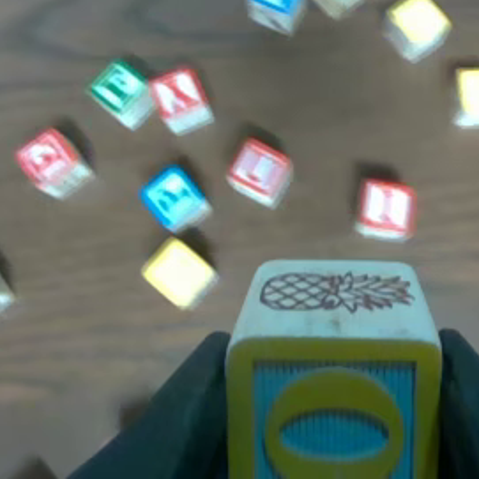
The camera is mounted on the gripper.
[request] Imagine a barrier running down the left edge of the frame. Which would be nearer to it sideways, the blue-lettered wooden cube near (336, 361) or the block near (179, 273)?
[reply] the block
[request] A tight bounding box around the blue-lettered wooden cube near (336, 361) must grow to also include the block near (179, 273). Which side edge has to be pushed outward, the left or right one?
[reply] left
